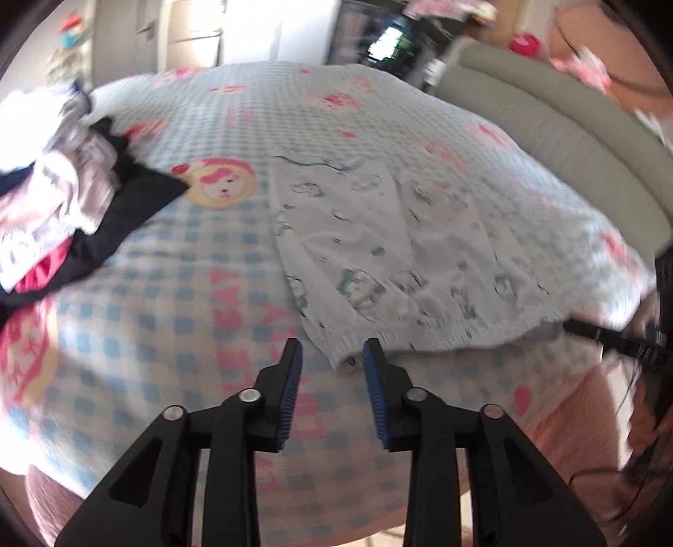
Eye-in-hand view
**Question:** how far away is point <109, 328> from the camera in this shot
Spell it out.
**Answer:** fourteen centimetres

**Question:** Calculate the distance from point <109, 328> to point <271, 420>. Spell it out.
**Answer:** sixteen centimetres

**Question:** Compare the depth of point <399, 234> and point <271, 420>; which is closer to the camera?
**Answer:** point <271, 420>

**Question:** Where along the depth axis is point <194, 307>, counting from the camera? Spell it out.
**Answer:** eighteen centimetres

**Question:** I want to know how far point <291, 82> is from the camera. Spell it out.
**Answer:** seventy-one centimetres

**Question:** Where along the depth axis is point <368, 65>, counting from the camera? Spell it out.
**Answer:** one hundred fifty-two centimetres

